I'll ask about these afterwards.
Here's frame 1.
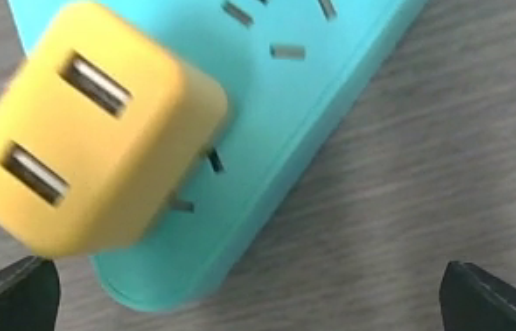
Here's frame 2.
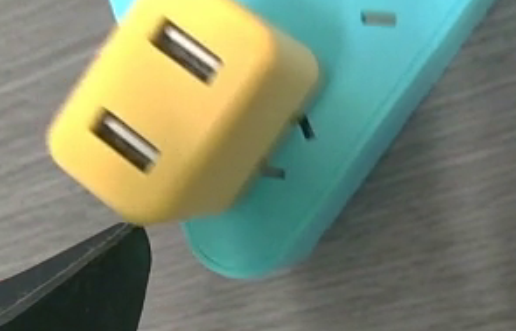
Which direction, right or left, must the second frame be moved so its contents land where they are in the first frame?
Left

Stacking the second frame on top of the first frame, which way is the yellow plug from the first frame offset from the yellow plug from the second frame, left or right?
Left

